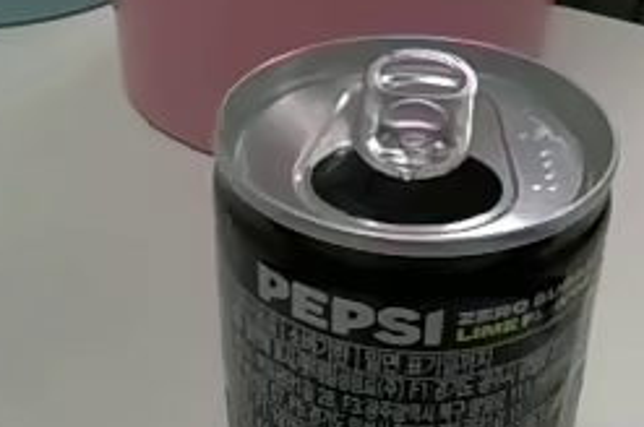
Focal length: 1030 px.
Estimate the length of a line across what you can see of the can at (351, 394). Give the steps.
Actual span ≈ 4.9 cm
Opposite edges: (228, 394), (580, 394)
Span in pixels = 580 - 228 = 352 px
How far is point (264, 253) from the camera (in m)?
0.120
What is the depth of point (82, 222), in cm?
28.6
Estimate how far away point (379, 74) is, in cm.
14.1
